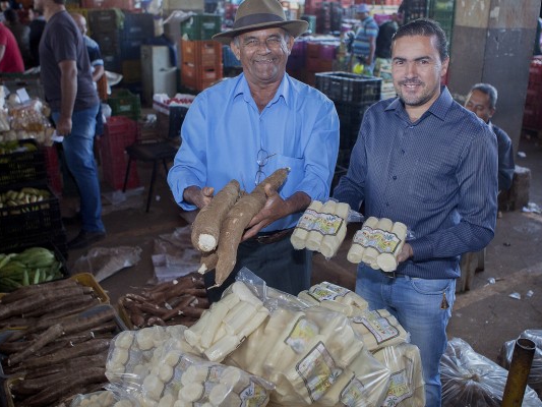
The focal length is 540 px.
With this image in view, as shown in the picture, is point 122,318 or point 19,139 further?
point 19,139

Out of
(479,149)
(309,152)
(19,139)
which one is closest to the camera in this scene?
(479,149)

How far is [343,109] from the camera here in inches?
271

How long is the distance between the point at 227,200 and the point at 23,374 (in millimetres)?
1703

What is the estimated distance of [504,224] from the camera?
673 centimetres

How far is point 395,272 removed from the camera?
9.16ft

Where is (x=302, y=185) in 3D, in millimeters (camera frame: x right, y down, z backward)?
(172, -97, -2915)

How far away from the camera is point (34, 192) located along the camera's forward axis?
5693mm

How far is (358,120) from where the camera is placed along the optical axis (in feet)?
22.0

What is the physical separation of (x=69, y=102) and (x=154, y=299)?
261cm

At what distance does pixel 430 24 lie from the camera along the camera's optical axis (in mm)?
2525

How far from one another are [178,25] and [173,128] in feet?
19.0

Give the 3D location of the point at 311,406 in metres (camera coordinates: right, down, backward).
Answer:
(0.13, 0.65, -1.72)

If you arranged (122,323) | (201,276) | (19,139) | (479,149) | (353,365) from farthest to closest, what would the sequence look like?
1. (19,139)
2. (201,276)
3. (122,323)
4. (479,149)
5. (353,365)

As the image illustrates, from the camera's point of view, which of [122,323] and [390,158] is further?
[122,323]

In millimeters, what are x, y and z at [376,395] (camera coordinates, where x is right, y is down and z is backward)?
(339, 614, -1711)

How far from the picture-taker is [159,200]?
24.6 ft

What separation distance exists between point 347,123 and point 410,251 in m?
4.62

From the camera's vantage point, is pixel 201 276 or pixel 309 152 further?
pixel 201 276

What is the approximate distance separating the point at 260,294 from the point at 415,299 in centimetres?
112

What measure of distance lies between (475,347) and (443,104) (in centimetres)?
251

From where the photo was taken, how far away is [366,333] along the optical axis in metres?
1.92

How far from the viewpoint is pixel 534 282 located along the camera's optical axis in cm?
535
